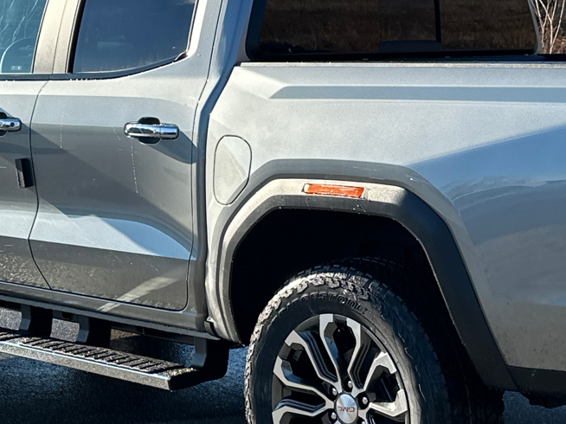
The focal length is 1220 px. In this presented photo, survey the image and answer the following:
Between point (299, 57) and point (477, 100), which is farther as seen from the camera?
point (299, 57)

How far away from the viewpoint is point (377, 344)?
378 centimetres

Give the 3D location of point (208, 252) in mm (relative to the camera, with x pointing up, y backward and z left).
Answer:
(-139, -4236, 257)

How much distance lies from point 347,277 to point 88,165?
4.17 ft

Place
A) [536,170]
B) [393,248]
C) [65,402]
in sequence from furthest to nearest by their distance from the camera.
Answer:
1. [65,402]
2. [393,248]
3. [536,170]

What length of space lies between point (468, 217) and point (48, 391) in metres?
3.11

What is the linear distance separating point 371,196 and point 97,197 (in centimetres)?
131

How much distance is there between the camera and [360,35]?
15.3 ft

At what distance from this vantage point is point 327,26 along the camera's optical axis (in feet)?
14.9

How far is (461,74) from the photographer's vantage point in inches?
140

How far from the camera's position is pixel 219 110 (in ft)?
13.7

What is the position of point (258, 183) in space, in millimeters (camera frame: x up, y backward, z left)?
(95, -4029, 80)

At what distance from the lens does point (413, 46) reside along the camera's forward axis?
4.81 meters

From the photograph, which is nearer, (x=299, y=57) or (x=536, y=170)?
(x=536, y=170)

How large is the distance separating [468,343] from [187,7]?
5.68 ft

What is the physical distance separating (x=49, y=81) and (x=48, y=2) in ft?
1.32

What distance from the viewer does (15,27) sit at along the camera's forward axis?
517cm

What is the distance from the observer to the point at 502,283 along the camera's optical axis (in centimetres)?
343

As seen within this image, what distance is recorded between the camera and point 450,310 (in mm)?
3554

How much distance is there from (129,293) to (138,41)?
3.10 ft

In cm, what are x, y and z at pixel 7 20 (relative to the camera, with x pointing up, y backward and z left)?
(81, -524, 116)

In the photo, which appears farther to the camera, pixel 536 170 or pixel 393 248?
pixel 393 248

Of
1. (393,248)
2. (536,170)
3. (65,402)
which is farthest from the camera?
(65,402)
